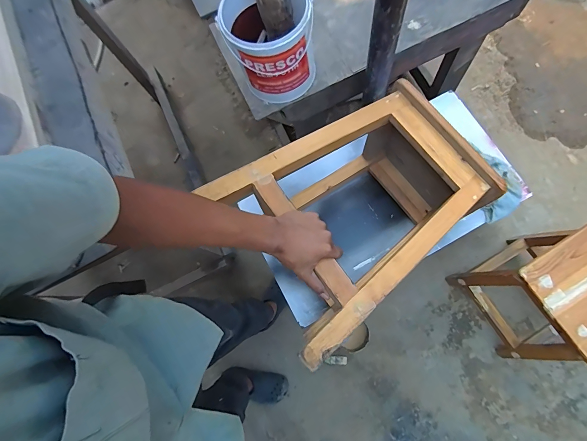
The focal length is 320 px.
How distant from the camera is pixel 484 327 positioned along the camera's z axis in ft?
4.00

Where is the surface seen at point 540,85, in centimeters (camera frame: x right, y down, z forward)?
(124.0, -67.5, 152.0)

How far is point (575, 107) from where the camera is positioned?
4.834ft

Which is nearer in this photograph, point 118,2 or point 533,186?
point 533,186

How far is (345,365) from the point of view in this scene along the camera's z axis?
1255mm

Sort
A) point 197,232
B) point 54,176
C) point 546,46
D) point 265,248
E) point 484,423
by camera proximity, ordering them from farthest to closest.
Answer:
point 546,46, point 484,423, point 265,248, point 197,232, point 54,176

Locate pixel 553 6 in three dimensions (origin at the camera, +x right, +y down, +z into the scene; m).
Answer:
(1.413, -1.161, 1.626)

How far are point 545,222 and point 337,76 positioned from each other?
1.17m

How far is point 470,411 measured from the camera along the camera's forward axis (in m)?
1.18

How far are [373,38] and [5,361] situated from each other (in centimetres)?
69.4

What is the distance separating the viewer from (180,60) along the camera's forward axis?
5.734ft

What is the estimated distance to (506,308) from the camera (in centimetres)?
123.4

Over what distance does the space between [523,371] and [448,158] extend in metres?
1.09

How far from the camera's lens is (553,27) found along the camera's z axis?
160.0 centimetres

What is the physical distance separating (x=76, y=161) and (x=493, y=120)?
67.90 inches

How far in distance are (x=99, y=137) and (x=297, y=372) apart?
104.9cm

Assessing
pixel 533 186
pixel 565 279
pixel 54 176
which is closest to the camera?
pixel 54 176

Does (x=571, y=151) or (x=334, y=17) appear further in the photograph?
(x=571, y=151)

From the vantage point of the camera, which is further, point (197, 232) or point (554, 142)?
point (554, 142)

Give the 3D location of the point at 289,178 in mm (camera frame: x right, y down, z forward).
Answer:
(-8, -119, 900)

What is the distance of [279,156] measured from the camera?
0.56 meters

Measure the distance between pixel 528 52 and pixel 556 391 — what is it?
1.58 metres

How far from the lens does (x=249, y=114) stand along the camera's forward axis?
1594 millimetres
